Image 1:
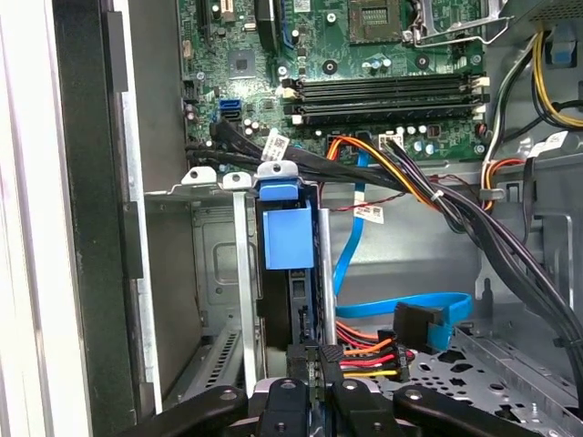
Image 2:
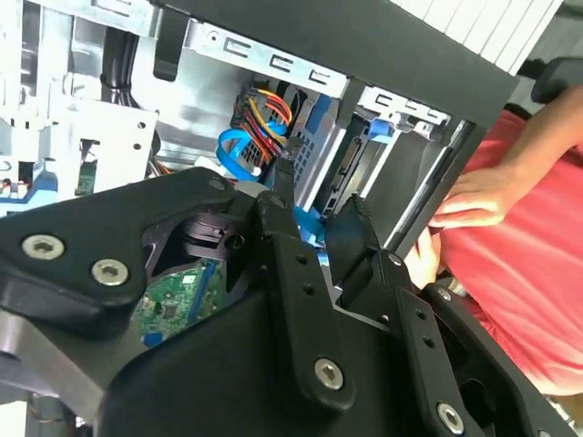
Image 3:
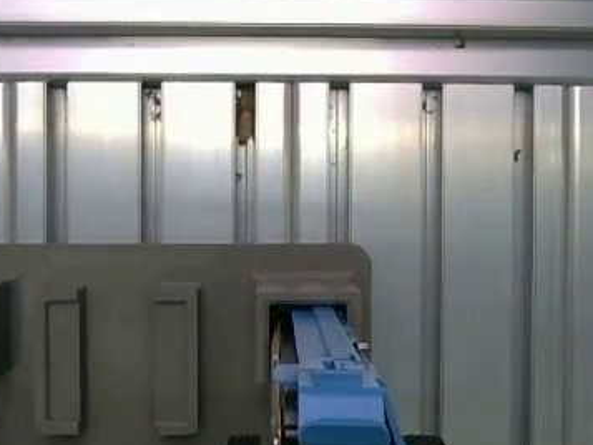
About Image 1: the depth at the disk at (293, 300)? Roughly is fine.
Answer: 16 cm
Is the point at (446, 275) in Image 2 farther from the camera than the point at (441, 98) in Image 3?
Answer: Yep
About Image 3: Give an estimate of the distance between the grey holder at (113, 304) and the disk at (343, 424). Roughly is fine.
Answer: 17 cm
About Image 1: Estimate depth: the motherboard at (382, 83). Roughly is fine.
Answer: 29 cm
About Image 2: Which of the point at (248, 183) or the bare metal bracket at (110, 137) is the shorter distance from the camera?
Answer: The point at (248, 183)
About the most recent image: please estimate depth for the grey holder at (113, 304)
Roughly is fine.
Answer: 27 cm
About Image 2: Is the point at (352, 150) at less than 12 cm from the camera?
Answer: Nope
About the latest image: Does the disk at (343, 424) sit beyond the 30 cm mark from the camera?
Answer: Nope
